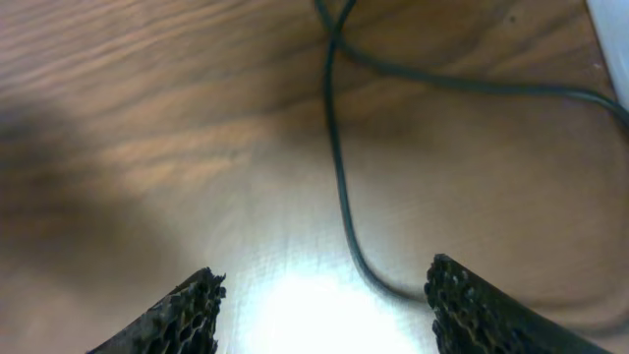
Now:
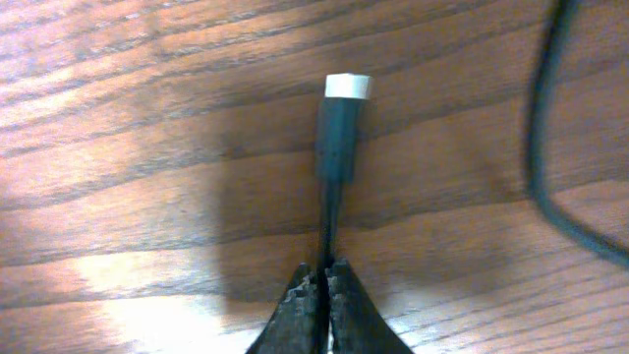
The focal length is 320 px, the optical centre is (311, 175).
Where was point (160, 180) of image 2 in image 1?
[160, 101]
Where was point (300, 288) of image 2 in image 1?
on the gripper
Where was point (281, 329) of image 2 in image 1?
on the gripper
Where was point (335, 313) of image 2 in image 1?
on the gripper
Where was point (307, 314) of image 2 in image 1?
on the gripper
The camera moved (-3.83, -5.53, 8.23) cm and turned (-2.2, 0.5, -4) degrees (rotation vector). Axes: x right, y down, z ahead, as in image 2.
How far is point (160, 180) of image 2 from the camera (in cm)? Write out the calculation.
Same point in image 1: (160, 101)
Lens distortion: small
With the camera's turn undone = (160, 101) rotated by (2.2, -0.5, 4) degrees = (161, 77)
Disparity in y = 77 − 180 = -103 px
Pixels from centre = 77 − 175 = -98 px
Depth = (focal length × move down − pixels from centre × move ahead) / disparity = (320 × (-5.53) − (-98) × 8.23) / (-103) = (-1769.6 − (-806.54)) / (-103) = -963.06 / (-103) = 9.4 cm
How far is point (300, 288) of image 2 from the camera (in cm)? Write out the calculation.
Same point in image 1: it moves with the camera, so can't triangulate
Depth by eye ≈ 8.4 cm
